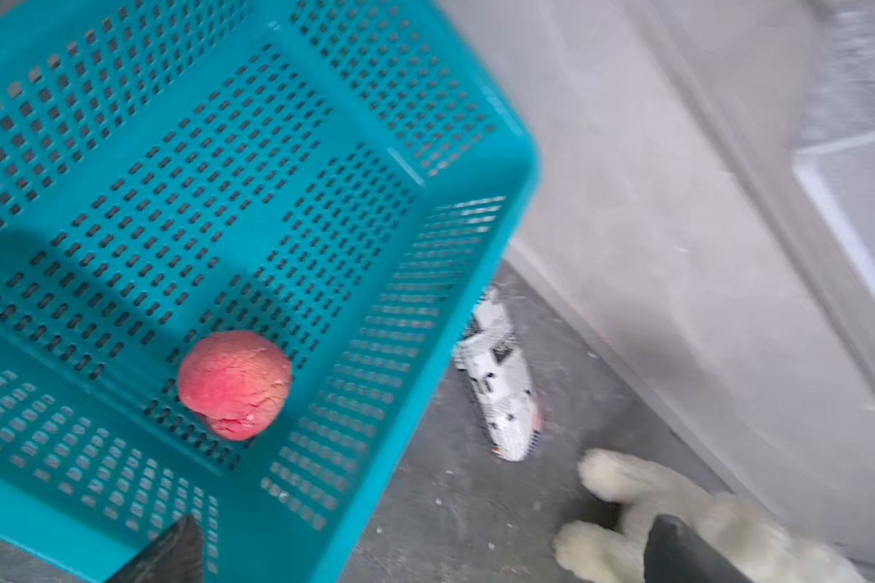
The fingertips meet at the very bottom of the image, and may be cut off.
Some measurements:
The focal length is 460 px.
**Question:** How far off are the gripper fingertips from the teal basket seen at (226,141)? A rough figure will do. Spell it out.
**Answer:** Thirty-two centimetres

